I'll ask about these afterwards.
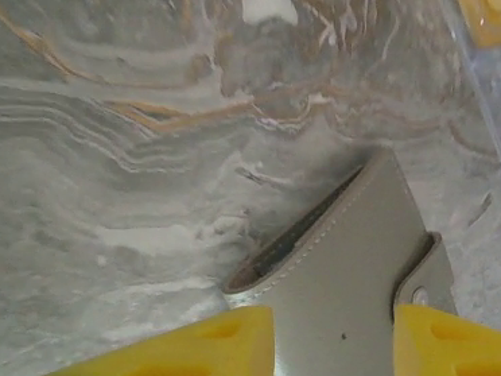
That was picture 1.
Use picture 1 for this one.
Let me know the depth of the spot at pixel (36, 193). 13.1 centimeters
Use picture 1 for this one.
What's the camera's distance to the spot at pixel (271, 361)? 9.4 centimeters
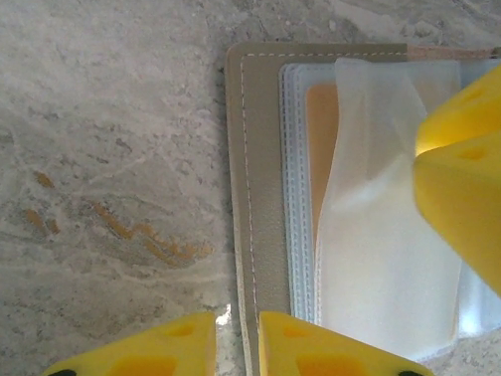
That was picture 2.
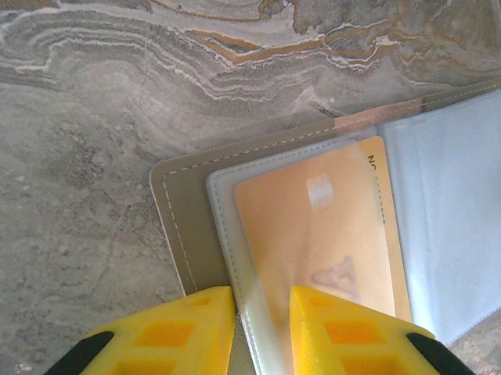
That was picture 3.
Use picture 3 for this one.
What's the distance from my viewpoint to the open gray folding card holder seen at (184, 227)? 8.8 centimeters
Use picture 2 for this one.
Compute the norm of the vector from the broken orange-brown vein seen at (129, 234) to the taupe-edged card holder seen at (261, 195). 3.7 centimeters
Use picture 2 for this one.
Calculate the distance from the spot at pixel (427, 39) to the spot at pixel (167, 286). 11.4 centimeters
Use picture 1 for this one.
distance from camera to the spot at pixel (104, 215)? 14.0 centimeters
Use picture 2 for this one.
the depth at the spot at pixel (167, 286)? 10.2 centimeters
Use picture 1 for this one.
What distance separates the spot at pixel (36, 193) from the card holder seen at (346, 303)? 9.9 centimeters
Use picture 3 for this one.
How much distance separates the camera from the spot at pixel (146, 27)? 7.9 centimeters
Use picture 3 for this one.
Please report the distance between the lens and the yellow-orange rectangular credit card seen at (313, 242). 9.9 centimeters
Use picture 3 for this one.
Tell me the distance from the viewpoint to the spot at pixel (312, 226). 9.9 centimeters
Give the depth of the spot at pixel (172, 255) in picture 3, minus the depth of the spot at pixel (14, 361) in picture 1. -4.4 centimeters
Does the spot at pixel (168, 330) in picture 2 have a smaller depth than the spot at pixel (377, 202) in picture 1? yes
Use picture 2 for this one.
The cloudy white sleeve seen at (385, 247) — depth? 12.2 centimeters
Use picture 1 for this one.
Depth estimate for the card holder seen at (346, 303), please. 17.4 centimeters
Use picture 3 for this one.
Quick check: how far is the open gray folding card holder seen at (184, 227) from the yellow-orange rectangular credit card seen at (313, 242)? 4.1 centimeters
